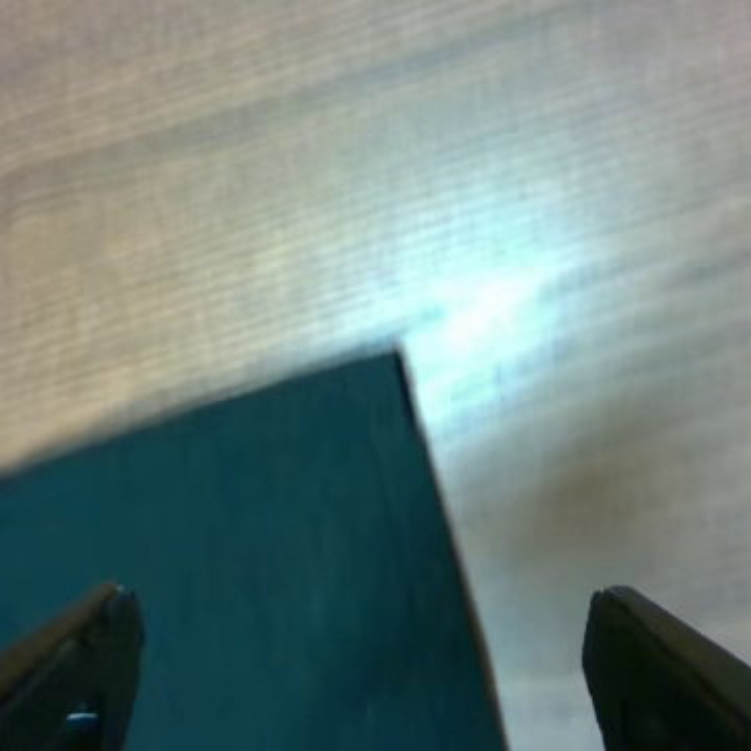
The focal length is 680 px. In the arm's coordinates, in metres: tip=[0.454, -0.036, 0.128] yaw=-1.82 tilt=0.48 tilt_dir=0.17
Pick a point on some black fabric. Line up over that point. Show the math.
Black fabric: at (253, 510)
Where the gripper would land: (448, 479)
Offset right in the picture ≈ -0.071 m
Offset up in the picture ≈ -0.013 m
Picture right, in the arm's axes = (cos(yaw), sin(yaw)) = (cos(-1.82), sin(-1.82)) = (-0.247, -0.969)
Picture up, in the arm's axes = (-sin(yaw), cos(yaw)) = (0.969, -0.247)
Move = offset right × picture right + offset up × picture up = -0.071 × (-0.247, -0.969) + (-0.013) × (0.969, -0.247) = (0.005, 0.072) m
New position = tip + move = (0.454, -0.036) + (0.005, 0.072) = (0.459, 0.036) m
Length of the move = √(0.005² + 0.072²) = 0.072 m
Lined up before the move (within 0.02 m)? 0.072 ≥ 0.02, so no
